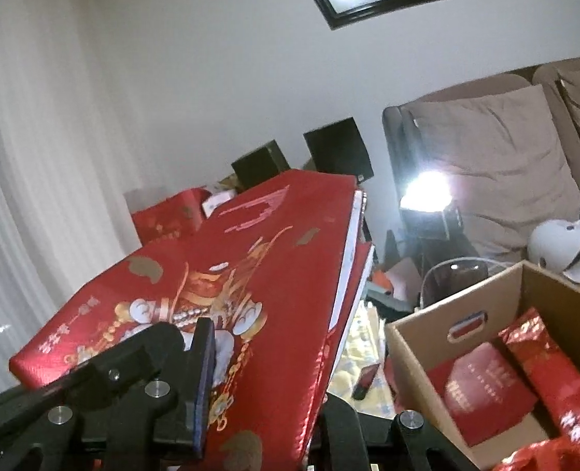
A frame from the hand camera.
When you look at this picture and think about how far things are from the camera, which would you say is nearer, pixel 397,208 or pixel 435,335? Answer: Pixel 435,335
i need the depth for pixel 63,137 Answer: 73.1 cm
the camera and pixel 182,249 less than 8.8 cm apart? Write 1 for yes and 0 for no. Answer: 0
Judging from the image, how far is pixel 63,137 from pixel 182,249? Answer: 87.9 cm
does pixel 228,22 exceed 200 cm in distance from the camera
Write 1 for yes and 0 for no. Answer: 0
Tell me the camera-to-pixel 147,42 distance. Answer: 113.7 cm
